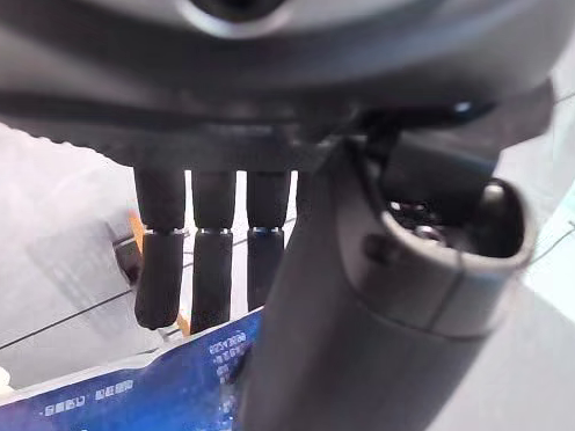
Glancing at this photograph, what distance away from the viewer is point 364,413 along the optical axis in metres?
0.062

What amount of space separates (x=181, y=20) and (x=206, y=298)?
12.4 cm

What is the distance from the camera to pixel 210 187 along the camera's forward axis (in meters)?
0.144

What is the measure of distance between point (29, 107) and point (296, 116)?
0.041 metres

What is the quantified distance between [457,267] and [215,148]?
0.043 meters

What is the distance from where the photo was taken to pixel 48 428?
0.108 metres

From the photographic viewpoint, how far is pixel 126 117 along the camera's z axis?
0.052 m

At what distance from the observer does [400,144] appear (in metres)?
0.053

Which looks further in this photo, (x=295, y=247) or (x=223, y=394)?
(x=223, y=394)

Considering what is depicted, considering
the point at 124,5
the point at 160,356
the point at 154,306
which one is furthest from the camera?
the point at 154,306

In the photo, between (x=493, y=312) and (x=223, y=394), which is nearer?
(x=493, y=312)

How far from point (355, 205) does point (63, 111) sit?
0.047 meters

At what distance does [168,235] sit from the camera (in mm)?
151

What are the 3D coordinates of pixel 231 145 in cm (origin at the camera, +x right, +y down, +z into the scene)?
(-1.0, -1.2, 6.1)

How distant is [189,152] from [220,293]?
0.095m

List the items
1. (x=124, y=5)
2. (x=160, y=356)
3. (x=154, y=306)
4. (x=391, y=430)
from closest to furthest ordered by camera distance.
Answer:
1. (x=124, y=5)
2. (x=391, y=430)
3. (x=160, y=356)
4. (x=154, y=306)

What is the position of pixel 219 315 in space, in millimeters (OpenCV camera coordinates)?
(-29, 43, 147)

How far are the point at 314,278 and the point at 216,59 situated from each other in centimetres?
3.8

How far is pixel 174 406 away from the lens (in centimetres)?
11.1

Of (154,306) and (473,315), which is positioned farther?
(154,306)

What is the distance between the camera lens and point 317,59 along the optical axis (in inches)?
1.83

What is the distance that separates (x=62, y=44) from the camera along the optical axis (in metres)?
0.044

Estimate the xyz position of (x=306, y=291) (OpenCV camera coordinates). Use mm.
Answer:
(3, 14, 63)
